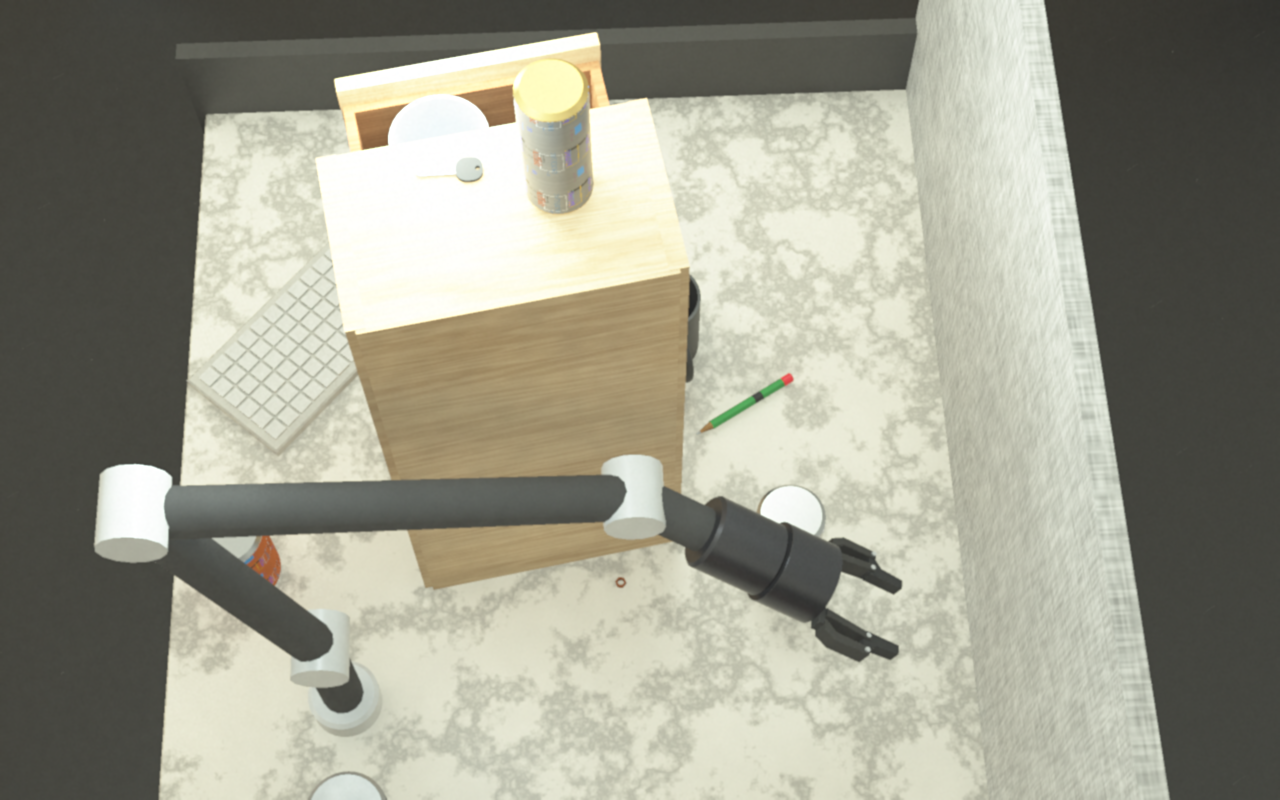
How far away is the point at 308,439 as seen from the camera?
6.511 feet

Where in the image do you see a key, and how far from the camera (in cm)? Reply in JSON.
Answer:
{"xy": [460, 170], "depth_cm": 146.7}

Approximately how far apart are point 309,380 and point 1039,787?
2.811 feet

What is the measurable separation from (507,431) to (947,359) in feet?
1.807

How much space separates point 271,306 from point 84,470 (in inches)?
32.76

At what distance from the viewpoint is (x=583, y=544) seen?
1888 millimetres

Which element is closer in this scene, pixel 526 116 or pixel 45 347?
pixel 526 116

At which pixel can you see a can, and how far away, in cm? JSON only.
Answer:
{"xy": [554, 135], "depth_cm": 135.0}

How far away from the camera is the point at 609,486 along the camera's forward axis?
1595 millimetres

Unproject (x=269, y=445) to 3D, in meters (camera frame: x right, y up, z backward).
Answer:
(-0.380, -0.047, -1.967)

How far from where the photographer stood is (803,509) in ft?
5.961

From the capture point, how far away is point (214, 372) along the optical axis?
1999 mm

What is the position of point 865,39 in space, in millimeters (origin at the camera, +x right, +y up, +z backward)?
(244, 390, -2076)

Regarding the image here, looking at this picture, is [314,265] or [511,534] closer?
[511,534]

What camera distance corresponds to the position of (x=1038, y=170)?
4.961 ft

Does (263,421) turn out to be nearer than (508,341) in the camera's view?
No

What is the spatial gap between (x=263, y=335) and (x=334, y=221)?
0.597m

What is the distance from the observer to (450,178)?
1.467 meters

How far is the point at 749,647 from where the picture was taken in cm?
188.6
